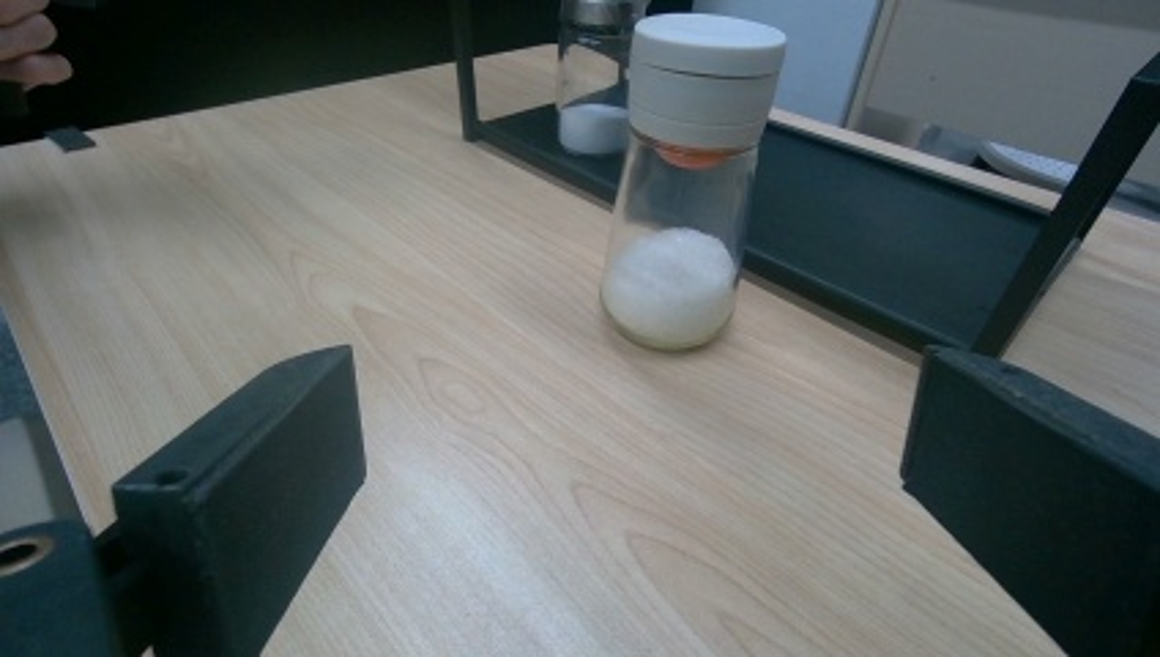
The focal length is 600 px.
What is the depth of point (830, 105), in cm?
164.6
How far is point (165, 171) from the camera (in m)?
0.431
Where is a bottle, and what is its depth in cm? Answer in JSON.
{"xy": [707, 58], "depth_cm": 21.1}
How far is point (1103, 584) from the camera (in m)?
0.065
